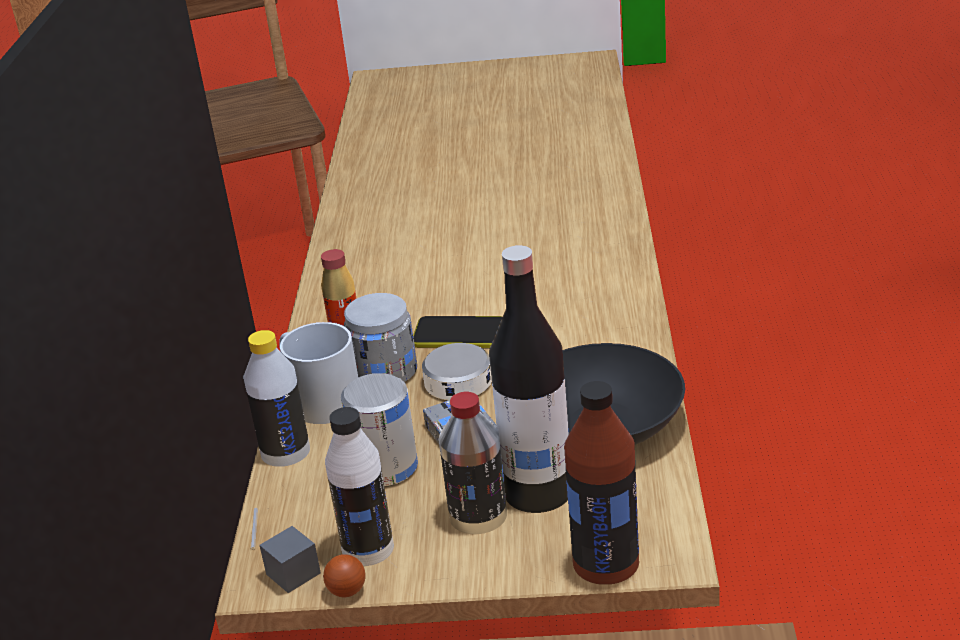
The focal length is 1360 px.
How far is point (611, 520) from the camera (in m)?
1.32
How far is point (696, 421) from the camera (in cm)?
286.1
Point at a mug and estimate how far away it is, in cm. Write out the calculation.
Location: (323, 372)
Edge pixels: (297, 381), (354, 360)
Size in pixels = sqrt((354 - 297)^2 + (381 - 360)^2) = 61 px
True size: about 7.2 cm
Depth = focal length * true size / size in pixels = 1360 * 7.2 / 61 = 160.5 cm
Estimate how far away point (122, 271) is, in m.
2.10
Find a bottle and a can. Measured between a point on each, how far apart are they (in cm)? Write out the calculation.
Bottle: at (601, 491), depth: about 130.0 cm
Can: at (385, 422), depth: about 148.0 cm
Offset across the image: about 22.6 cm
Depth offset = 148.0 - 130.0 = 18.0 cm
Total distance = sqrt(offset across the image^2 + depth offset^2) = sqrt(22.6^2 + 18.0^2) = 28.9 cm
